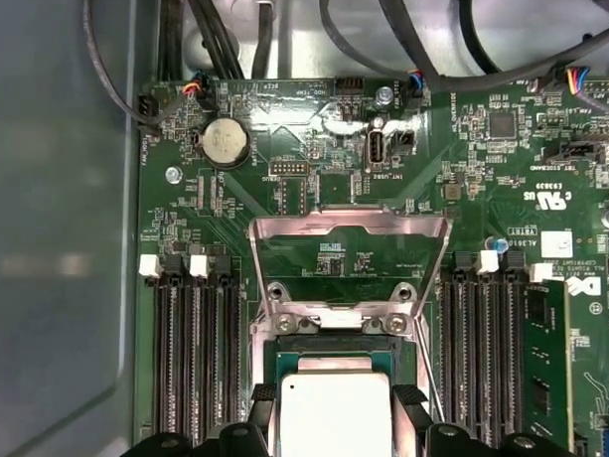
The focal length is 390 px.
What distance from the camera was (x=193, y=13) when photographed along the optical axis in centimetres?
19.4

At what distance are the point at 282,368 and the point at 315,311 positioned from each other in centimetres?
2.8

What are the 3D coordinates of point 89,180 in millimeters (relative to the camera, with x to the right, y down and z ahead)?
(-80, -18, 145)

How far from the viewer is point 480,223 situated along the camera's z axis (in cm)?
17.1

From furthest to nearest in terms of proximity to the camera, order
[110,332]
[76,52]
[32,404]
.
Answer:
[110,332]
[76,52]
[32,404]

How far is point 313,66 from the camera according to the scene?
0.193 meters

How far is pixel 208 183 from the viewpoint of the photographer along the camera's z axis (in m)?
0.177

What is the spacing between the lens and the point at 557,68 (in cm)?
16.3

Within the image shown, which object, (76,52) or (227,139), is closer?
(76,52)

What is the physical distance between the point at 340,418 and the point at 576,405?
0.106 meters

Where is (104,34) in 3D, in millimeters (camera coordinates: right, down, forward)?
(-78, -76, 154)

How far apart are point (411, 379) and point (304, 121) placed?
0.400ft

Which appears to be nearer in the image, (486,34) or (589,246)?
(589,246)

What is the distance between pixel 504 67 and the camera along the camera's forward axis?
18.8 centimetres

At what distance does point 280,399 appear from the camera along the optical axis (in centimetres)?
14.4

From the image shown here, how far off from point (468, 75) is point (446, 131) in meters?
0.037

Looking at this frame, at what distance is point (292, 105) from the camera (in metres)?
0.178
